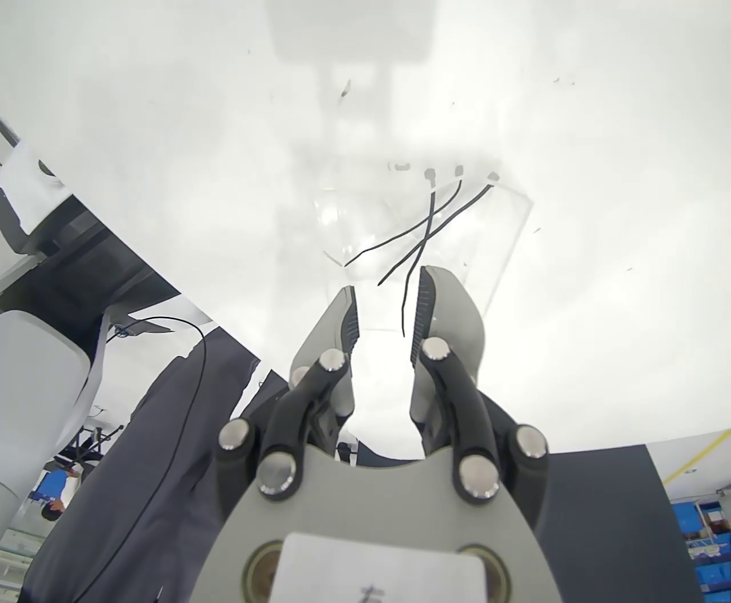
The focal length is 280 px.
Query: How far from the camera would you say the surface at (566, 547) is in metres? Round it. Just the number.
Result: 0.51
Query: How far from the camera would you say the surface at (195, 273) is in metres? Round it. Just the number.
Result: 0.21
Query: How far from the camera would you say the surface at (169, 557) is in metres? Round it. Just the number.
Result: 0.42
